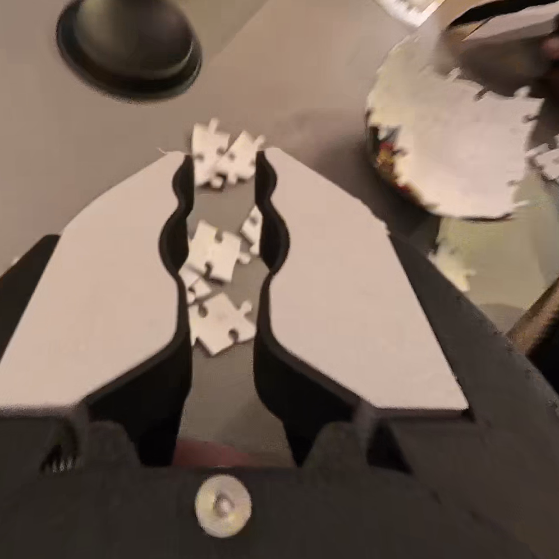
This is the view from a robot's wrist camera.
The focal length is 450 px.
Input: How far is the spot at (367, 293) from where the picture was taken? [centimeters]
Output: I'd estimate 8.4 centimeters.
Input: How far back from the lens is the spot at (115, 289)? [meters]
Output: Approximately 0.079 meters.
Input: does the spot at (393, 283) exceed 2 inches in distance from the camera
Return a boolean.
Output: True
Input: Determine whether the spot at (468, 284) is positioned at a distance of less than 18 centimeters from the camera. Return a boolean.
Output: False
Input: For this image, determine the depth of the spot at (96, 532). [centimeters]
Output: 5.1 centimeters from the camera.
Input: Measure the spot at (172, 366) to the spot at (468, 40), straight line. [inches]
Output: Best guess: 16.2 inches.
